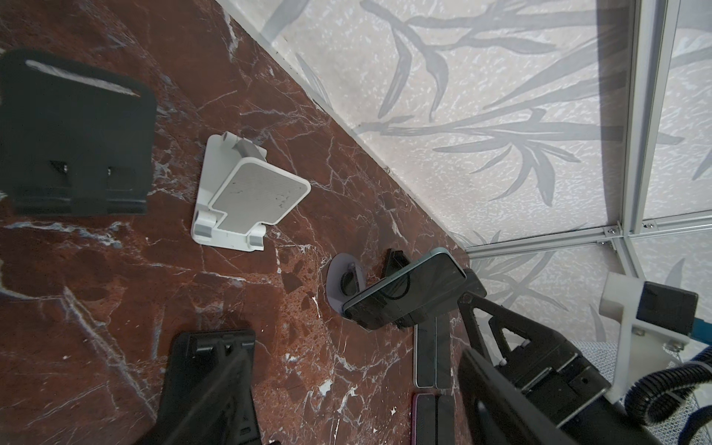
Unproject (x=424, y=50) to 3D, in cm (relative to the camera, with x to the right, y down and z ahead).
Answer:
(10.2, -23.3, 36.3)

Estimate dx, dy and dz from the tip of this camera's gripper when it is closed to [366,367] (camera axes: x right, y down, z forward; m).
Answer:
(0.019, 0.151, 0.277)

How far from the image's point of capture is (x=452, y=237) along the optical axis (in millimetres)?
791

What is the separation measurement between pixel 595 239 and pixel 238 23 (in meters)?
0.894

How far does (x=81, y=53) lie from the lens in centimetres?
20.0

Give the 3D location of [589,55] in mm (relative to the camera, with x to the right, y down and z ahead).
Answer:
(320, -213, 340)

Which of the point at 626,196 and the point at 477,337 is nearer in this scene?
the point at 477,337

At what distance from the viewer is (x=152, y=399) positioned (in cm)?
19.1

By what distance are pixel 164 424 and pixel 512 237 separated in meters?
0.890

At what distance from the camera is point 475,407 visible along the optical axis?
8.2 cm

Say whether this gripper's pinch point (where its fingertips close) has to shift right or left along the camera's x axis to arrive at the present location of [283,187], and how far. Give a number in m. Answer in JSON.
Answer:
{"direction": "left", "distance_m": 0.061}

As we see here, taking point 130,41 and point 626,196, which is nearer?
point 130,41

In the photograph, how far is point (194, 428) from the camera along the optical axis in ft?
0.210

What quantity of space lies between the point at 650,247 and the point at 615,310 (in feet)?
2.136

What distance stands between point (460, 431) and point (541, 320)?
0.355m

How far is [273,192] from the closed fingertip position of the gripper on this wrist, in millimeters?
161

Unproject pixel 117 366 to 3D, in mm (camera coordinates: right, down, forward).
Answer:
(-173, 98, 181)

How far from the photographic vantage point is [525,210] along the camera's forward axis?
0.655 m

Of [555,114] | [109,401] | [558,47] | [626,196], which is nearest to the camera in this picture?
[109,401]

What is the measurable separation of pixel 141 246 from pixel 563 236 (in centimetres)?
91.3

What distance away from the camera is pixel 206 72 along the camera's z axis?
0.904 feet

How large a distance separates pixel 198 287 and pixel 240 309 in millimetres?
45

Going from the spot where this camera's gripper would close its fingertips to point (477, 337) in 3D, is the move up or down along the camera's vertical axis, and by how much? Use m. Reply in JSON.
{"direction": "down", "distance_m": 0.041}

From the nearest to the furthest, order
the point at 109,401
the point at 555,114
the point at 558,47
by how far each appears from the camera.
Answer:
the point at 109,401 → the point at 558,47 → the point at 555,114

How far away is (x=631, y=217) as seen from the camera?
56.1 cm

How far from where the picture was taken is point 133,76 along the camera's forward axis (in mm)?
224

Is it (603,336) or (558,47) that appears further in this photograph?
(603,336)
